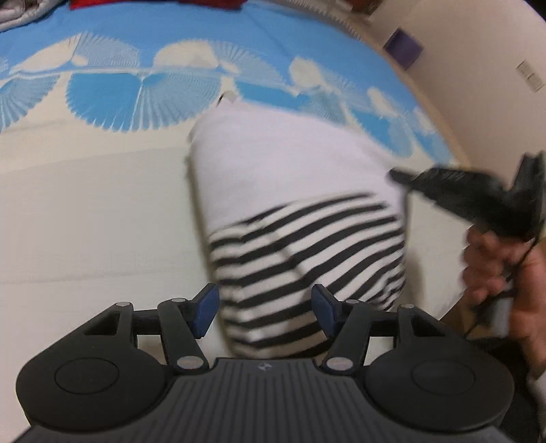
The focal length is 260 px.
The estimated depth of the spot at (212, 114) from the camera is 23.0 centimeters.
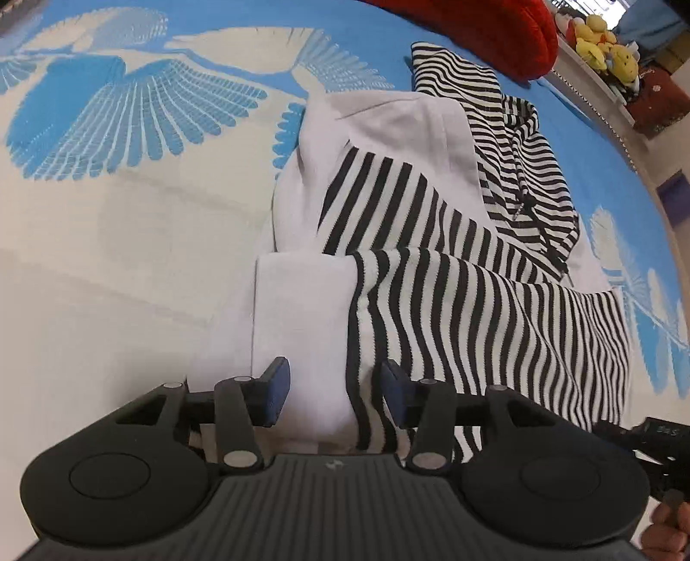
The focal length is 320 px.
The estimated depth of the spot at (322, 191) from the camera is 20.7 centimeters.
